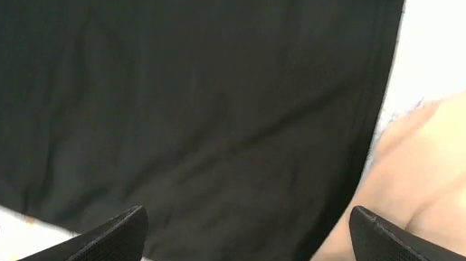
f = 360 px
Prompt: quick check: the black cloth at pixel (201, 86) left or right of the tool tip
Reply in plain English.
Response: To grasp the black cloth at pixel (201, 86), the jaws have to slide left.

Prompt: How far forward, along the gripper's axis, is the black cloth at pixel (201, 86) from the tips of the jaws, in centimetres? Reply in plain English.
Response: Measured along the approach axis, the fingertips are short of the black cloth at pixel (201, 86) by 14.1 cm.

